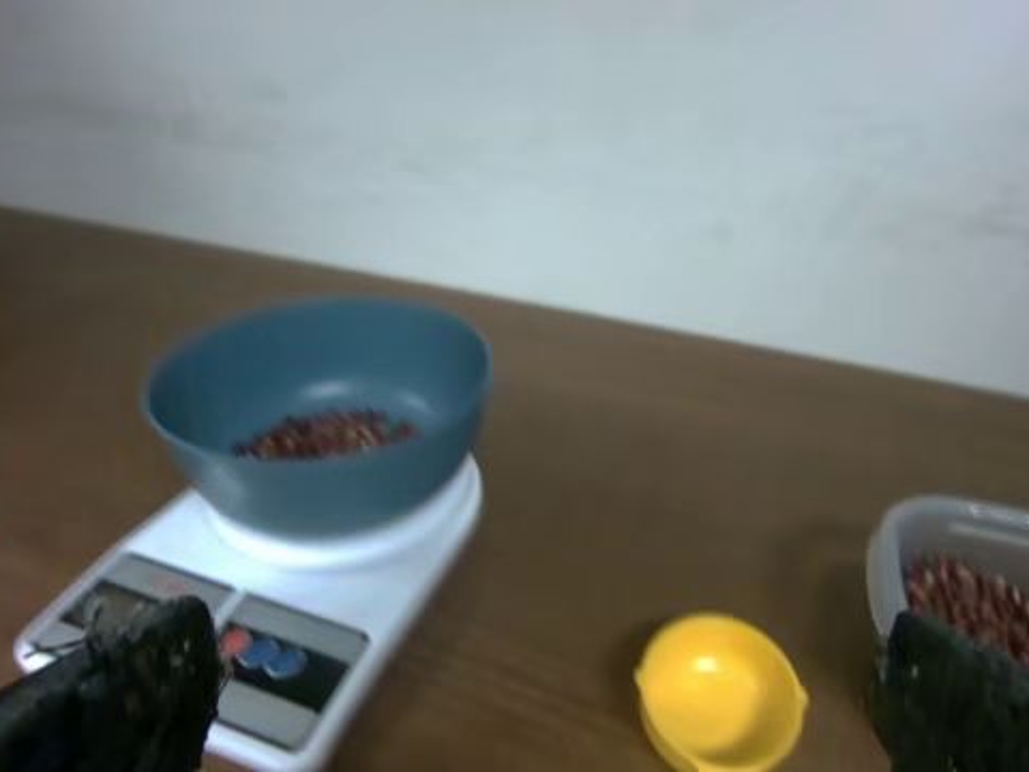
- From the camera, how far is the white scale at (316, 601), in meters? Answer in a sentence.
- The camera is separated from the white scale at (316, 601) by 0.322 m.
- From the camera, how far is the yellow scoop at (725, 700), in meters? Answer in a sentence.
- The camera is separated from the yellow scoop at (725, 700) by 0.307 m.
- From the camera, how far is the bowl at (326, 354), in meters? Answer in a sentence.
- The camera is separated from the bowl at (326, 354) by 0.423 m.
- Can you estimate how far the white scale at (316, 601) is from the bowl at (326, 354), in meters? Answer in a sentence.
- The vector from the bowl at (326, 354) to the white scale at (316, 601) has a length of 0.158 m.
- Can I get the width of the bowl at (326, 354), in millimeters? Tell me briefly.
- Measured across, the bowl at (326, 354) comes to 152 mm.
